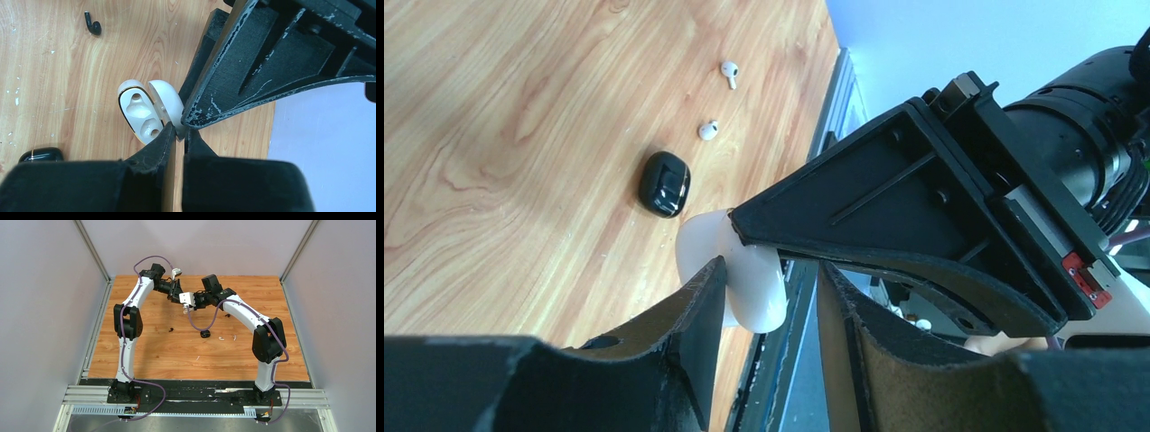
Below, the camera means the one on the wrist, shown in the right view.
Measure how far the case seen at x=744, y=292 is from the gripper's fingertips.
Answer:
The fingertips are 1.5 cm from the case seen at x=744, y=292.
